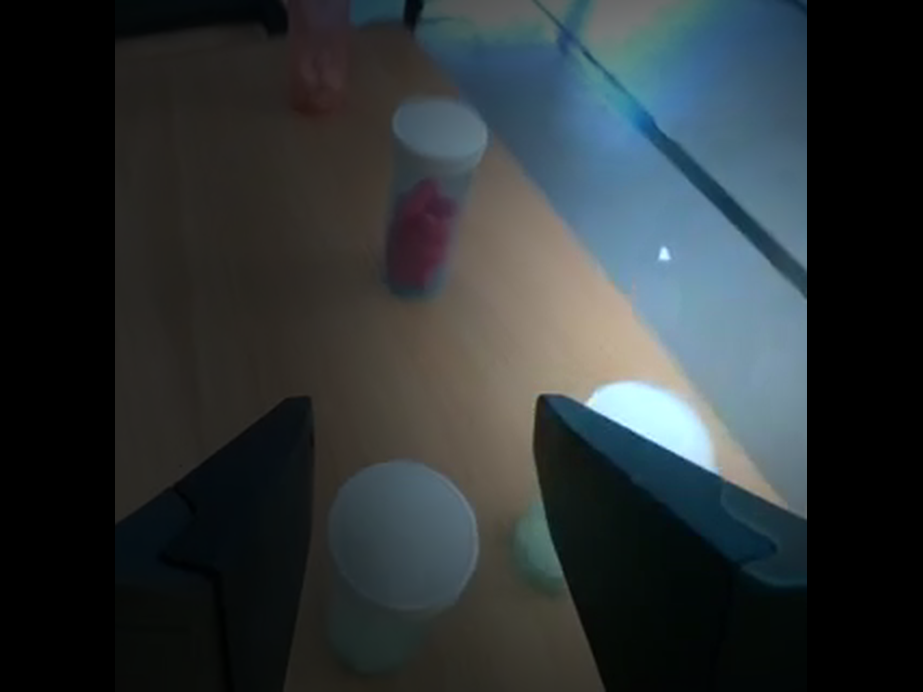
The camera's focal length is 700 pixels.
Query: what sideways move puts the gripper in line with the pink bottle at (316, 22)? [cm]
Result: Left by 3.1 centimetres
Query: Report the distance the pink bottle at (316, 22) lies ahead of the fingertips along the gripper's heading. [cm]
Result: 19.0 centimetres
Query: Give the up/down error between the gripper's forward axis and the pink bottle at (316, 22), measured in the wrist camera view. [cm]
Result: Up by 6.2 centimetres
